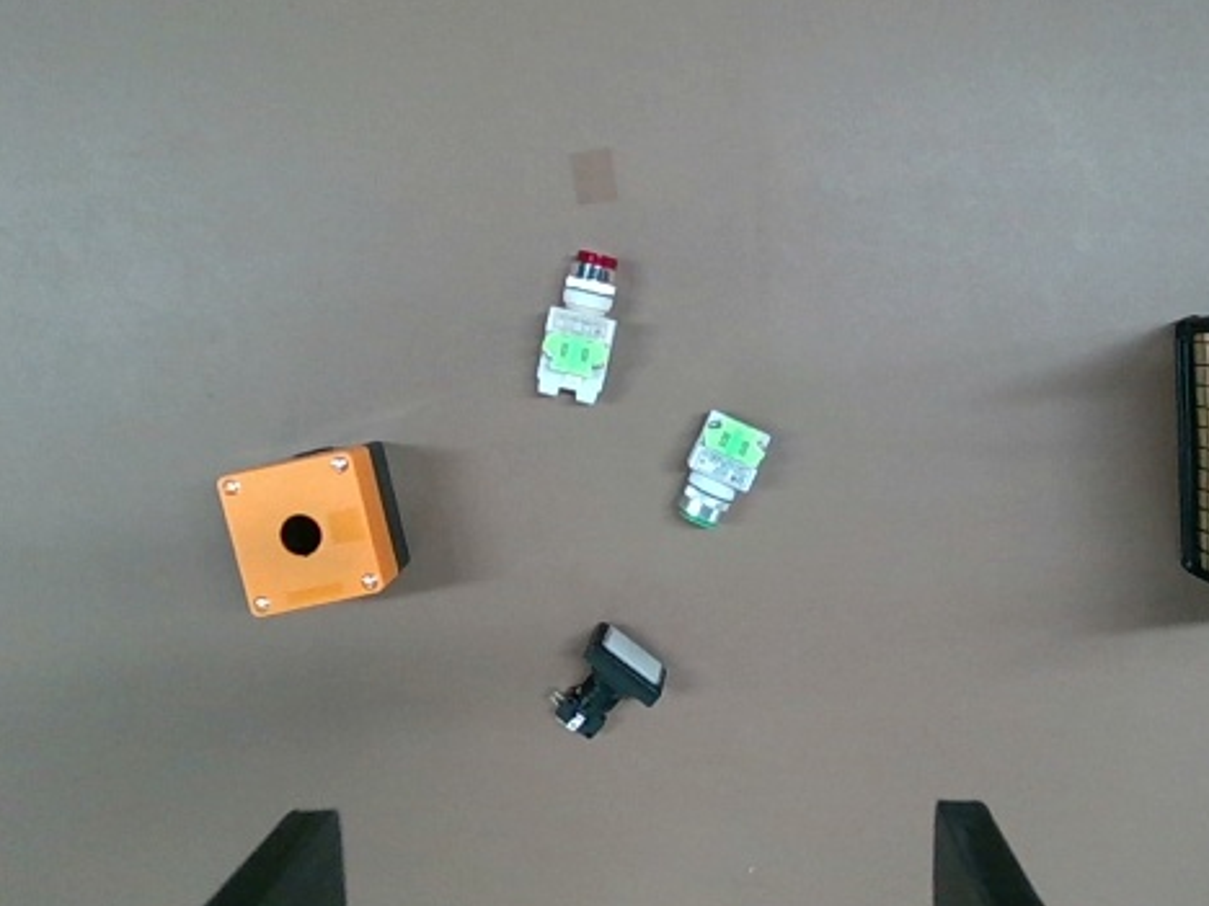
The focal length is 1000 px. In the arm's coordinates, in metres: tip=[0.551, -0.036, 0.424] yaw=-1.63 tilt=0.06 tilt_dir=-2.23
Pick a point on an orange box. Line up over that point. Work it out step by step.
Orange box: pixel (313, 517)
Spot straight below the gripper: (653, 465)
Error right in the picture ≈ -0.177 m
Error up in the picture ≈ -0.015 m
Picture right, in the arm's axes = (cos(yaw), sin(yaw)) = (cos(-1.63), sin(-1.63)) = (-0.059, -0.998)
Picture up, in the arm's axes = (-sin(yaw), cos(yaw)) = (0.998, -0.059)
Move = error right · picture right + error up · picture up = -0.177 · (-0.059, -0.998) + (-0.015) · (0.998, -0.059) = (-0.005, 0.178) m
New position = tip + move = (0.551, -0.036) + (-0.005, 0.178) = (0.546, 0.142) m
Distance to move = √((-0.005)² + 0.178²) = 0.178 m
Lined up already (within 0.02 m)? 0.178 ≥ 0.02, so no
